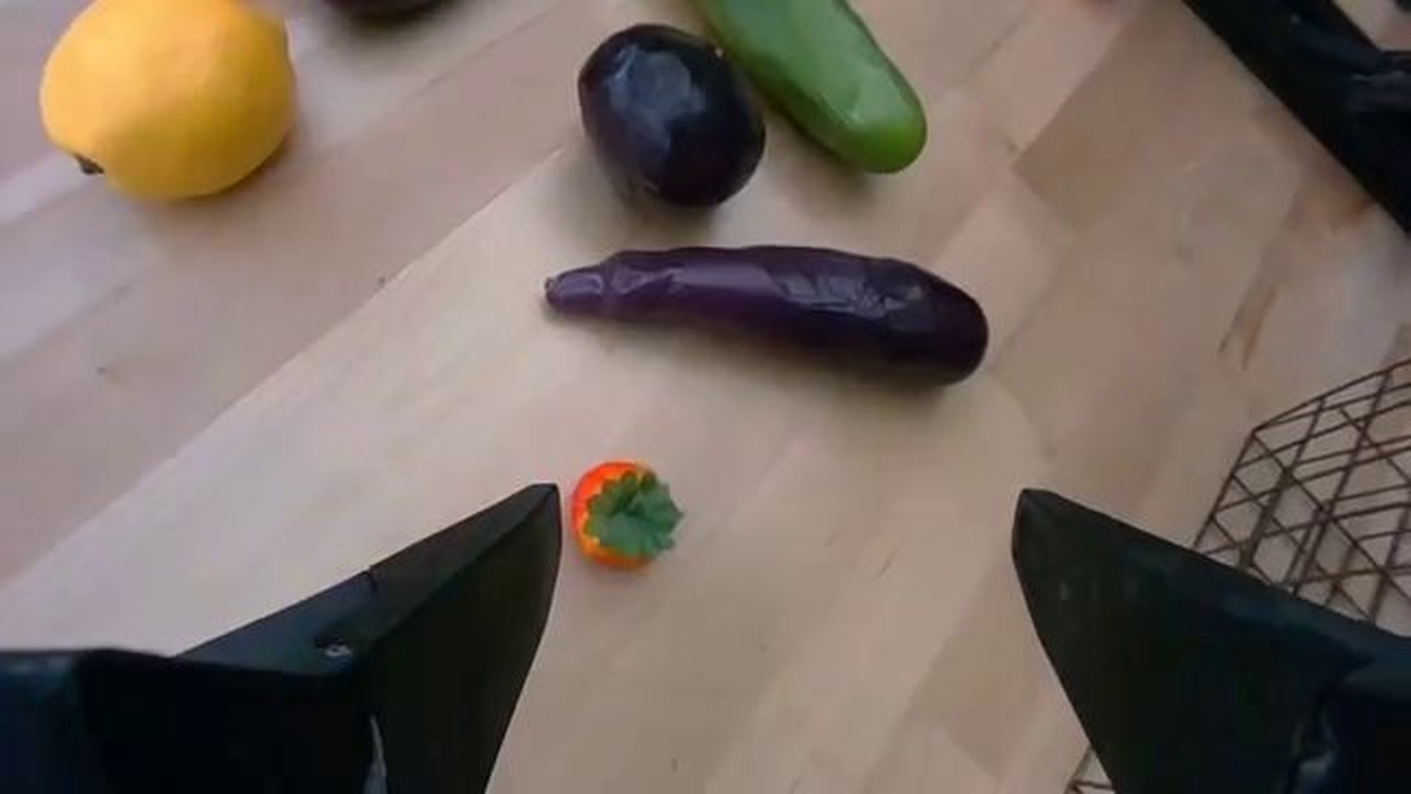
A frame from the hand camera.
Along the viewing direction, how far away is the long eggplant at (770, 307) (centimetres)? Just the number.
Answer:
25
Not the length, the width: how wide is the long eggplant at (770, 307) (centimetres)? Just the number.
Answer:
4
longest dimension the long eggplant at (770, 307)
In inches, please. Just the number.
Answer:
6
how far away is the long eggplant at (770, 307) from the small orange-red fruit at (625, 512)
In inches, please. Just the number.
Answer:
3
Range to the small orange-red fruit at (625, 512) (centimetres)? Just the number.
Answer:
22
